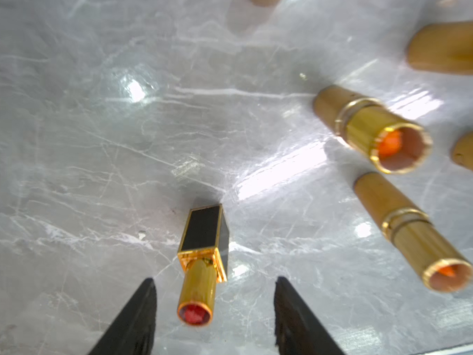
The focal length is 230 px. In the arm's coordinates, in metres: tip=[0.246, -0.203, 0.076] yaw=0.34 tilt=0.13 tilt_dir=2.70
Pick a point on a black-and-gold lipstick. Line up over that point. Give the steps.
Black-and-gold lipstick: pixel (203, 264)
Spot straight below the gripper: (224, 219)
Offset right in the image ~ -0.009 m
Offset up in the image ~ -0.010 m
Image right, in the arm's axes = (cos(yaw), sin(yaw)) = (cos(0.34), sin(0.34)) = (0.943, 0.333)
Image up, in the arm's axes = (-sin(yaw), cos(yaw)) = (-0.333, 0.943)
Move = offset right * image right + offset up * image up = -0.009 * (0.943, 0.333) + (-0.010) * (-0.333, 0.943) = (-0.005, -0.012) m
New position = tip + move = (0.246, -0.203) + (-0.005, -0.012) = (0.241, -0.215) m
Length of the move = sqrt((-0.005)**2 + (-0.012)**2) = 0.013 m
Lined up before moving (within 0.02 m)? 0.013 < 0.02, so yes
